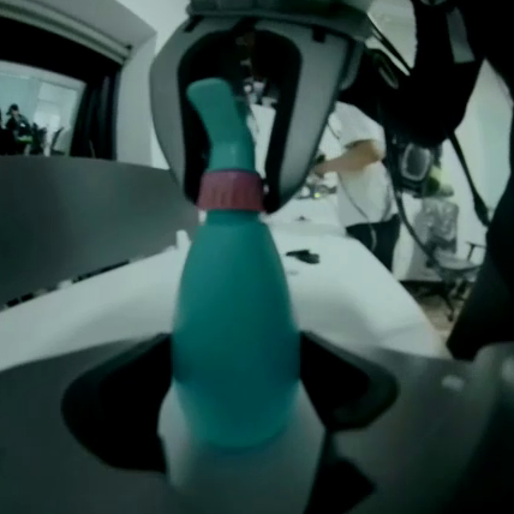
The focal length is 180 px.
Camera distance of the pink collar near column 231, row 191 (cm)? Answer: Roughly 6.8 centimeters.
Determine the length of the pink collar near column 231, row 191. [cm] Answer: I'd guess 2.6 centimeters.
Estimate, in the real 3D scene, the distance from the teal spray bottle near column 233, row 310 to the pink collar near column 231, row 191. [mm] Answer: Approximately 45 millimeters.
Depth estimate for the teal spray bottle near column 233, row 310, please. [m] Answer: It's roughly 0.064 meters from the lens.
